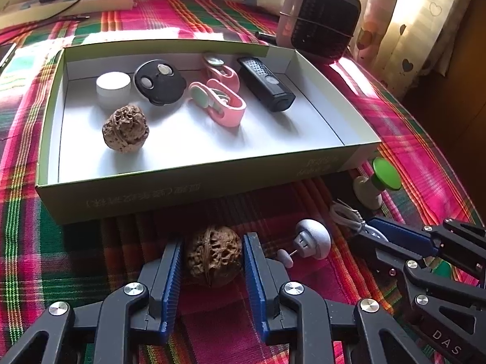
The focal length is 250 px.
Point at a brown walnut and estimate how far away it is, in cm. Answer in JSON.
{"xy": [213, 262], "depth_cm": 10.5}
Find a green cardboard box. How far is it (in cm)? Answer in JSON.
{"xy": [204, 184], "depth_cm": 13.4}
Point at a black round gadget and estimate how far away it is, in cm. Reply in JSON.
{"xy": [158, 82], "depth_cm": 18.6}
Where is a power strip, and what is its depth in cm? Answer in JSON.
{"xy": [33, 15], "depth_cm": 27.7}
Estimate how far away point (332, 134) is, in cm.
22.4
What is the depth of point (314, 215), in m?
0.163
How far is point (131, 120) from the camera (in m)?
0.138
